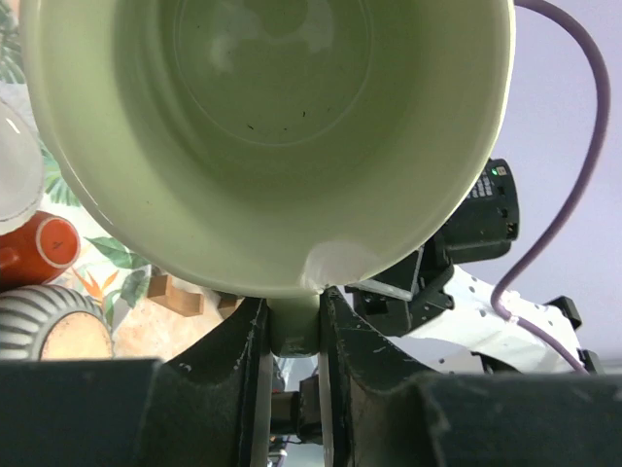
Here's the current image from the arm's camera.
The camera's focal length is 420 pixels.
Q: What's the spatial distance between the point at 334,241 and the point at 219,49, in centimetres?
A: 7.7
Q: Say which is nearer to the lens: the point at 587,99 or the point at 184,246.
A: point at 184,246
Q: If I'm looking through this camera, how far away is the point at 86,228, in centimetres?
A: 39.1
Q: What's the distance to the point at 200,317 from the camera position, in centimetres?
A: 55.3
